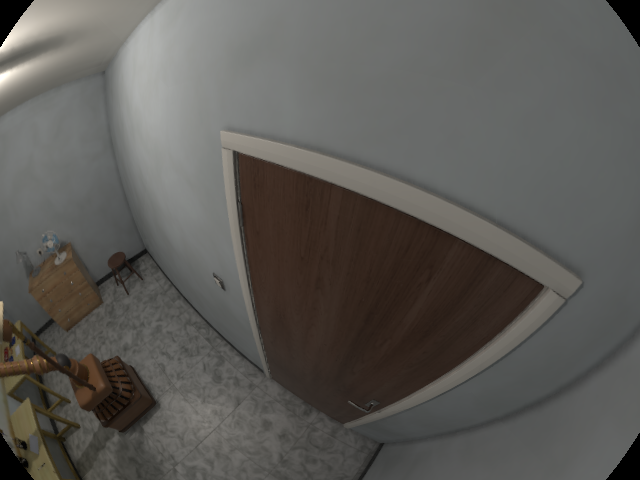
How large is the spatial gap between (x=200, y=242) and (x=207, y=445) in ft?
5.81

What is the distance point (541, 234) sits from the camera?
0.799ft

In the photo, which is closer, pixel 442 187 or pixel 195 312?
pixel 442 187

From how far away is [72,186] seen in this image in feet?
4.58

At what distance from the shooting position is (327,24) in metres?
0.27

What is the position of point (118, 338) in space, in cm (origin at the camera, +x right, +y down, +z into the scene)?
(-231.5, 113.2, 166.7)

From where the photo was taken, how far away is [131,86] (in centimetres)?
79.6

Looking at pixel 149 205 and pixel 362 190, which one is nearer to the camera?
pixel 362 190

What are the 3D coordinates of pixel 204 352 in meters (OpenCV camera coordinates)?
(-1.166, 1.136, 1.870)

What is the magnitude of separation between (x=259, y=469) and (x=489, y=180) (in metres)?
2.25

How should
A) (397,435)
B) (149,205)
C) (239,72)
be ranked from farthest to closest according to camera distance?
(149,205) → (397,435) → (239,72)

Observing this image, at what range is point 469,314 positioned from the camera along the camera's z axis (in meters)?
0.40

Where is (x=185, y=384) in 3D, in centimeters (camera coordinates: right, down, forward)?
(-127.7, 137.2, 155.8)

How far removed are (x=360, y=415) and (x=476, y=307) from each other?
1.23 meters

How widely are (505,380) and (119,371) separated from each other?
8.046 ft

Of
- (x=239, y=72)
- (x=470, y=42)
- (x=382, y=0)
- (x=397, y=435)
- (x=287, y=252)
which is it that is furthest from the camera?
(x=397, y=435)

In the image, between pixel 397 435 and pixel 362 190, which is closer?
pixel 362 190

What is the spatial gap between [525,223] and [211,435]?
92.09 inches

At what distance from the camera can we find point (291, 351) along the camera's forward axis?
105.6 centimetres

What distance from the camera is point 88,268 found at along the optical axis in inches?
73.96

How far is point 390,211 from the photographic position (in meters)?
0.40

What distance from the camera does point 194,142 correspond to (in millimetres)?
647

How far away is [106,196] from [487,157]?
3378 mm
